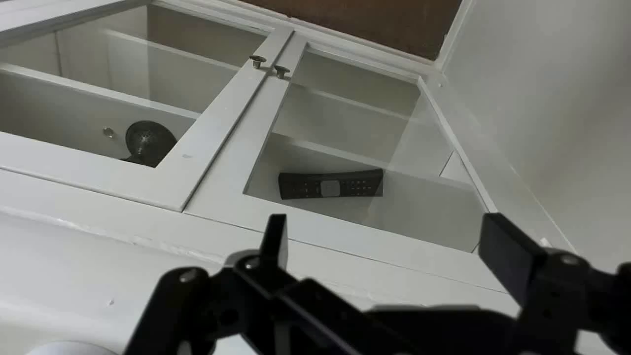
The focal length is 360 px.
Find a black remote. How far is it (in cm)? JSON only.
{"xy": [360, 183], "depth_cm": 56.6}
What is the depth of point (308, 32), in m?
1.039
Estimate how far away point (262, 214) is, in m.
0.361
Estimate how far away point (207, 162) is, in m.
0.405
